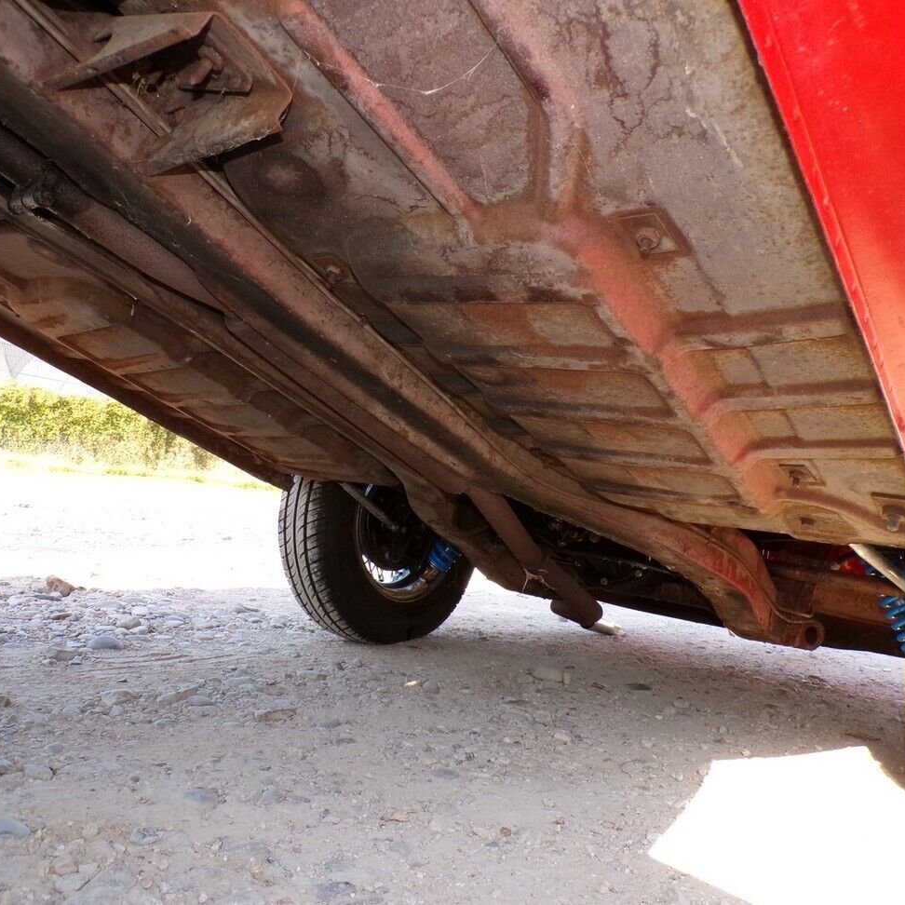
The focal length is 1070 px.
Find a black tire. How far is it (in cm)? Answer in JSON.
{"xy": [347, 574], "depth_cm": 284.2}
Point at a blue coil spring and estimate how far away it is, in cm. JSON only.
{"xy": [897, 615], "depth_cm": 242.0}
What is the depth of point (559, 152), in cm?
131.8
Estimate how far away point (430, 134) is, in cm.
133.0
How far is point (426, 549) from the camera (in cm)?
307.4
